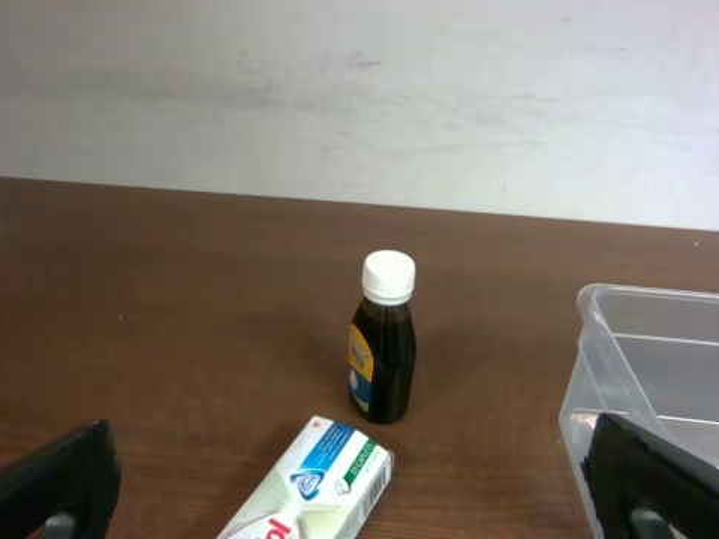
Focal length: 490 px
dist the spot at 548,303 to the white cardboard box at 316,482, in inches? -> 11.7 in
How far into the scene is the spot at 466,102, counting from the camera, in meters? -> 0.561 m
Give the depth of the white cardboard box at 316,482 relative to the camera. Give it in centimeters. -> 24.5 cm
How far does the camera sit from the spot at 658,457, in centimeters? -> 7.5 cm
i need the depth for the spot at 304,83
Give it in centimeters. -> 56.5 cm
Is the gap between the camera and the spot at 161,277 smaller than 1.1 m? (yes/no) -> yes
